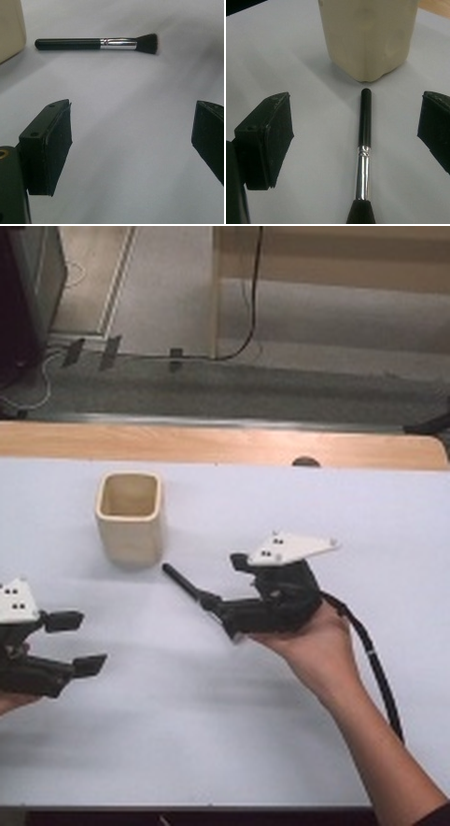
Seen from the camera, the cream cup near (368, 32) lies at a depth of 0.184 m.
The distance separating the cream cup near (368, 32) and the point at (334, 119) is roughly 0.092 m.
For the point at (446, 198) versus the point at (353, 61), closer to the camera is the point at (446, 198).
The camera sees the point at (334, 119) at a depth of 0.214 m.
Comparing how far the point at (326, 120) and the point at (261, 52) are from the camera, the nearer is the point at (326, 120).
